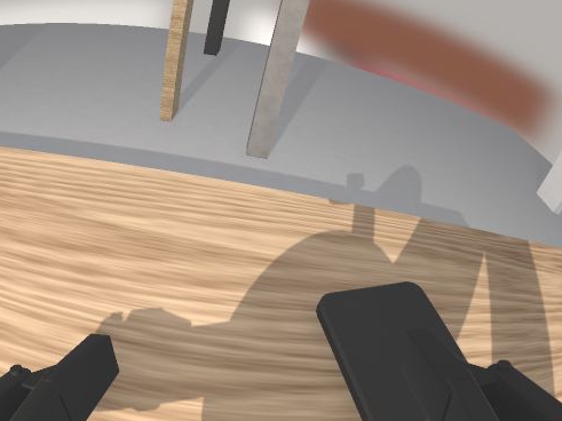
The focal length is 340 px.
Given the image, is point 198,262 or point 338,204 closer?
point 198,262

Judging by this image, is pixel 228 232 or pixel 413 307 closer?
pixel 413 307

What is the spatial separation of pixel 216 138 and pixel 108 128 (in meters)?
0.552

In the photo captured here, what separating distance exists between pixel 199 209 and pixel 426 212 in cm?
157.9

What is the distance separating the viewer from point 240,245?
0.192m

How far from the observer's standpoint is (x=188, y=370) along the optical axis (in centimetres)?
12.5

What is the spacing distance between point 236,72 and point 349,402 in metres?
2.839

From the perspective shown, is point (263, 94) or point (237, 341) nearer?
point (237, 341)

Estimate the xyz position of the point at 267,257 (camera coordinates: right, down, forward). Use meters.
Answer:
(-0.008, 0.027, 0.189)

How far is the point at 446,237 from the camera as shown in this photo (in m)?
0.256

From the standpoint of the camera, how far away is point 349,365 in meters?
0.137

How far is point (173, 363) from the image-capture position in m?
0.125

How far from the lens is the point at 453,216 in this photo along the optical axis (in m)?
1.628

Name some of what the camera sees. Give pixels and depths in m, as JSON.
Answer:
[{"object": "phone", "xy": [379, 380], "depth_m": 0.133}]

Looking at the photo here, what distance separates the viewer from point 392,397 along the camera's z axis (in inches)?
4.99

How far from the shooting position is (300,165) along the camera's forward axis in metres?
1.611

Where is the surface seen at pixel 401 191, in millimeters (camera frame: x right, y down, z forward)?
(625, -100, 1676)

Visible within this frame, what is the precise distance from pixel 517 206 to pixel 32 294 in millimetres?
2688
